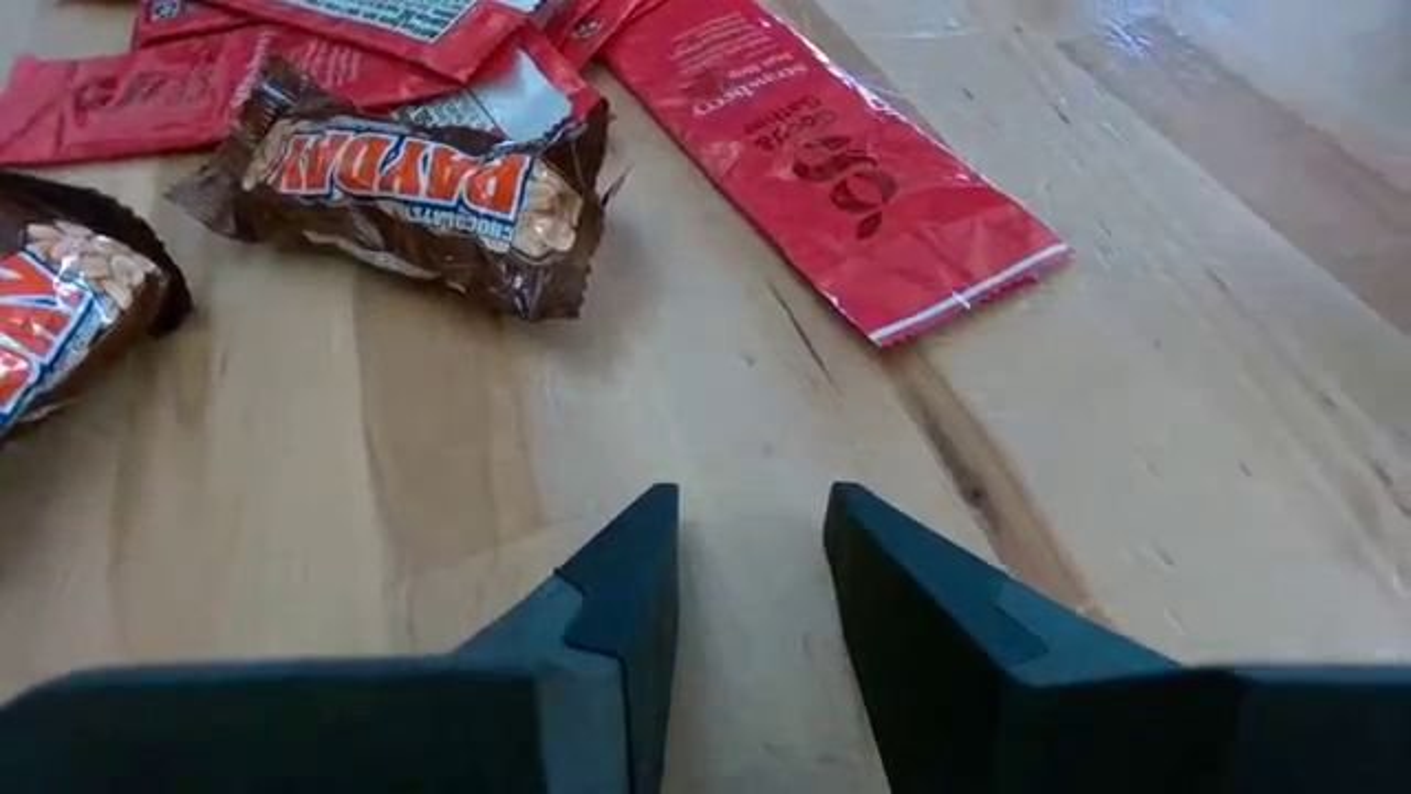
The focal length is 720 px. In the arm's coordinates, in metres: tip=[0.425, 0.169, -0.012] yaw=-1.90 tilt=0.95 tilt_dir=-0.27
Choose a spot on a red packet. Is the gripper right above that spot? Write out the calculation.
Red packet: at (827, 164)
Going straight down, the gripper lands at: (770, 523)
Gap right in the picture ≈ 0.016 m
Gap up in the picture ≈ 0.079 m
Picture right, in the arm's axes = (cos(yaw), sin(yaw)) = (cos(-1.90), sin(-1.90)) = (-0.323, -0.946)
Picture up, in the arm's axes = (-sin(yaw), cos(yaw)) = (0.946, -0.323)
Move = gap right × picture right + gap up × picture up = 0.016 × (-0.323, -0.946) + 0.079 × (0.946, -0.323) = (0.070, -0.041) m
New position = tip + move = (0.425, 0.169) + (0.070, -0.041) = (0.495, 0.128) m
Length of the move = √(0.070² + (-0.041)²) = 0.081 m
Lined up (within 0.02 m)? 0.081 ≥ 0.02, so no
